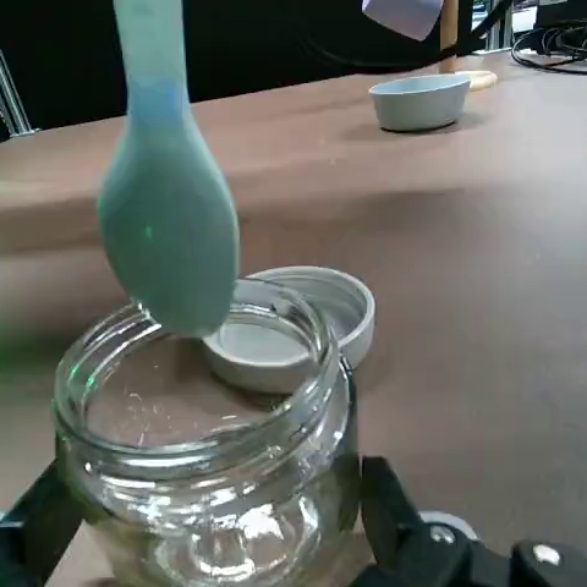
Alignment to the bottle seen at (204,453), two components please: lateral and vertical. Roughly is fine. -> Left 0 inches, up 1 inch.
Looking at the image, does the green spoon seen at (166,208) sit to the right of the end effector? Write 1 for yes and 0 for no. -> 0
